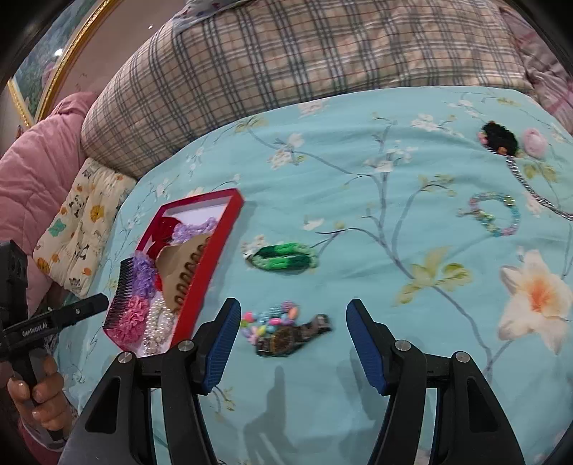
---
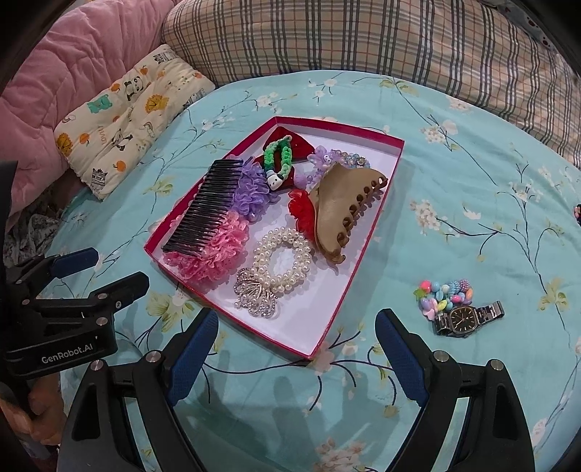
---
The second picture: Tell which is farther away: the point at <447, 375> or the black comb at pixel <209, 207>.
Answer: That would be the black comb at pixel <209, 207>.
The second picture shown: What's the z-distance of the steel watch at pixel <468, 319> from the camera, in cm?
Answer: Roughly 15.3 cm.
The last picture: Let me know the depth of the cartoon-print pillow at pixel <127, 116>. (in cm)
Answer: The cartoon-print pillow at pixel <127, 116> sits about 35.8 cm away.
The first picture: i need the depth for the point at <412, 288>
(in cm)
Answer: Depth: 16.6 cm.
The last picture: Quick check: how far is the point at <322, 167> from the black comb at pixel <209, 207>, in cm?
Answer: Somewhere around 12.9 cm.
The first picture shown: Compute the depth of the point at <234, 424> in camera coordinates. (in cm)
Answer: It's 15.2 cm away.
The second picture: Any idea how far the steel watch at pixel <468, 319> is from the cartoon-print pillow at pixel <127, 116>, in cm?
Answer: Approximately 71.3 cm.
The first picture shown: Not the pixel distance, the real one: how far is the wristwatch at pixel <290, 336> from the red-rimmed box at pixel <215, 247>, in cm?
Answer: roughly 15.6 cm
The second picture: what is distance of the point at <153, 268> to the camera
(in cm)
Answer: Maybe 22.5 cm.
